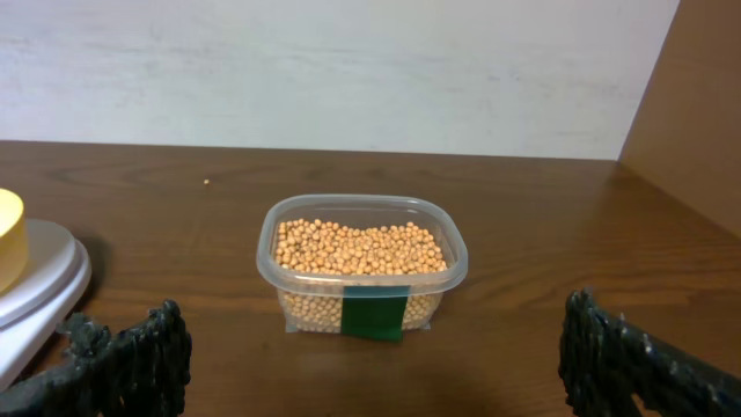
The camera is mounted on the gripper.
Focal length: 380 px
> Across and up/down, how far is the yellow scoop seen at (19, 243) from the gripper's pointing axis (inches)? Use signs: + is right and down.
[-9.8, 2.5]
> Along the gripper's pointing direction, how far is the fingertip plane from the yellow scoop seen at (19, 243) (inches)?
6.1
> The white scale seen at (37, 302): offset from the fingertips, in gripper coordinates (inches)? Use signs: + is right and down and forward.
[-9.2, 4.0, 5.5]
